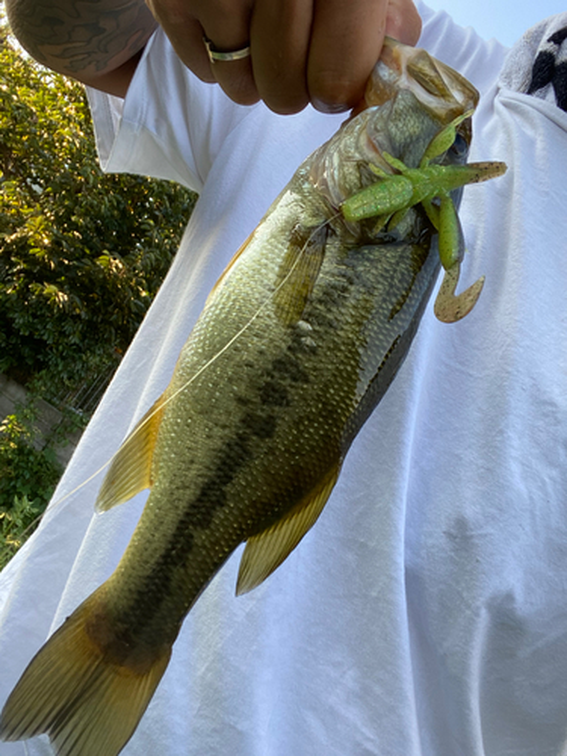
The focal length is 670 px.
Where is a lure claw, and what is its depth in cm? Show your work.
Location: (455, 303)
Endpoints: (445, 322), (460, 263)
Apparent span = √((460 − 445)² + (322 − 263)²) = 61 px
Real span ≈ 2.6 cm
Depth = focal length × real span ÷ apparent span = 670 × 2.6 ÷ 61 = 28.6 cm
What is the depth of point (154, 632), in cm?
31.0
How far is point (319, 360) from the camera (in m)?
0.32
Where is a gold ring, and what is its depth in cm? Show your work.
Location: (224, 55)
Endpoints: (204, 46), (247, 56)
Apparent span = √((247 − 204)² + (56 − 46)²) = 44 px
Real span ≈ 2.0 cm
Depth = focal length × real span ÷ apparent span = 670 × 2.0 ÷ 44 = 30.5 cm
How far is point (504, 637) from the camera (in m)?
0.38
